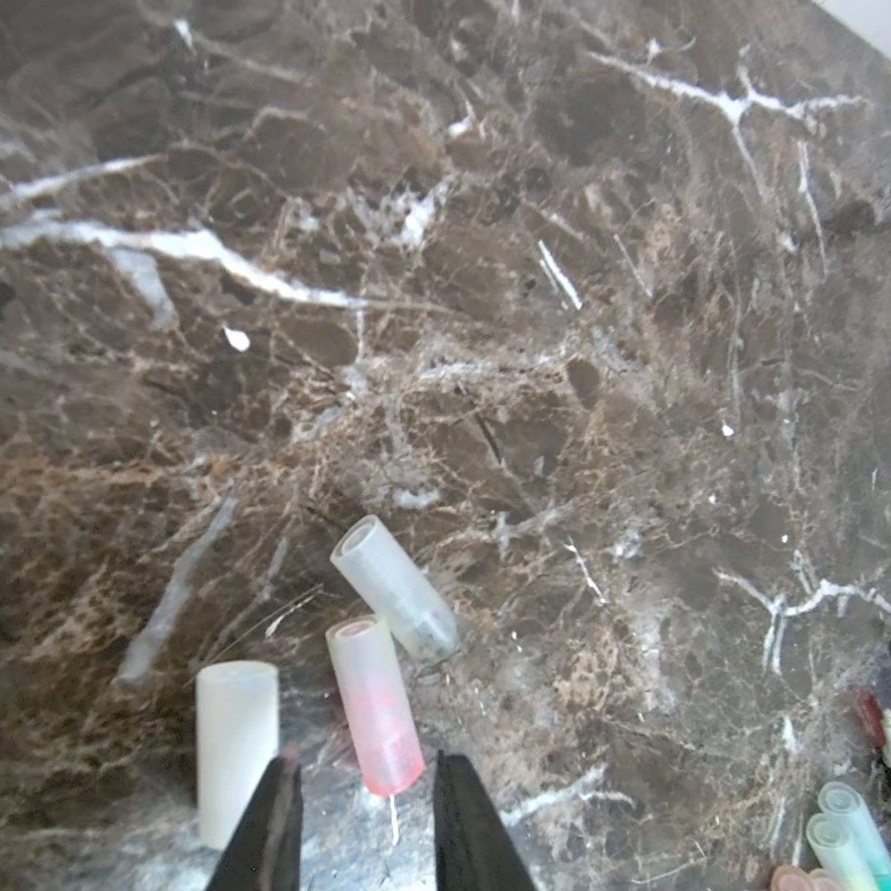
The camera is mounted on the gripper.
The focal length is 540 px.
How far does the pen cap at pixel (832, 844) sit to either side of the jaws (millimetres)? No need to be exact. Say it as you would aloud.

One hundred eighty-seven millimetres to the right

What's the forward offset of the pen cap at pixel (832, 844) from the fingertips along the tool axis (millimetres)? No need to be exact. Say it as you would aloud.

Sixty-nine millimetres

